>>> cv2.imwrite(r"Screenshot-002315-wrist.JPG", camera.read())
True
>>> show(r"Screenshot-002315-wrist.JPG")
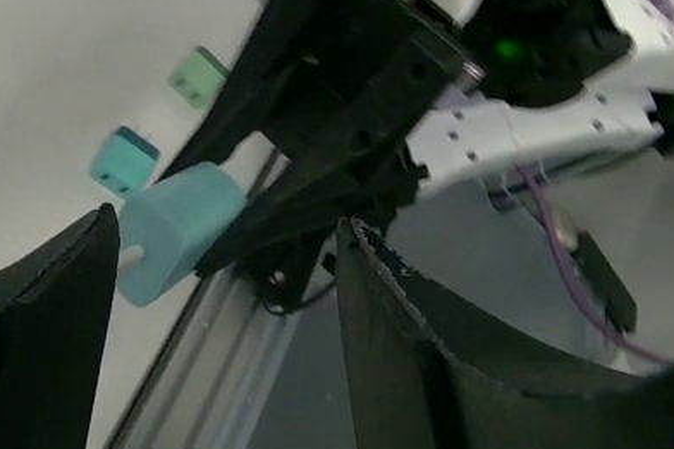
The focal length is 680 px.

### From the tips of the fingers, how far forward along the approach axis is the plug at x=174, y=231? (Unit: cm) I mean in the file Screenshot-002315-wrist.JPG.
The plug at x=174, y=231 is 4.0 cm ahead.

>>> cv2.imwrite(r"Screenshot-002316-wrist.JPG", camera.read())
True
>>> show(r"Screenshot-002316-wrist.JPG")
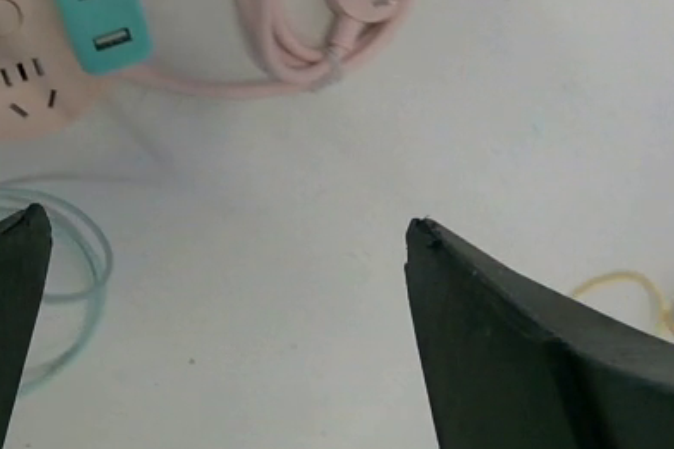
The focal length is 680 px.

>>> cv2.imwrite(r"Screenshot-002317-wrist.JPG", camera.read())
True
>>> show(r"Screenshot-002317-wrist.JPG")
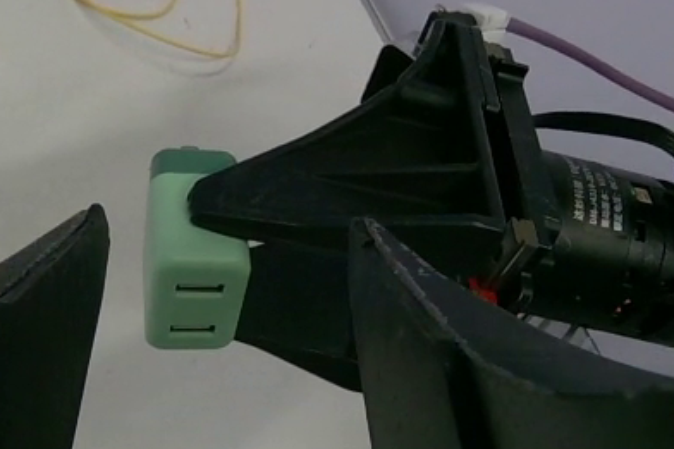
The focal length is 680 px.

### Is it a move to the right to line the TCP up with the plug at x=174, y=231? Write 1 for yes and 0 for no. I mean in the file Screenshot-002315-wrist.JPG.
0

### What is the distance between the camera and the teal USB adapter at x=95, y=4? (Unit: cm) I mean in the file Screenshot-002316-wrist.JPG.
Looks like 22.0 cm.

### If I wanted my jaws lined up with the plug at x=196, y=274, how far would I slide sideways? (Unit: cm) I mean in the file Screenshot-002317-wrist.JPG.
Probably 0.9 cm left.

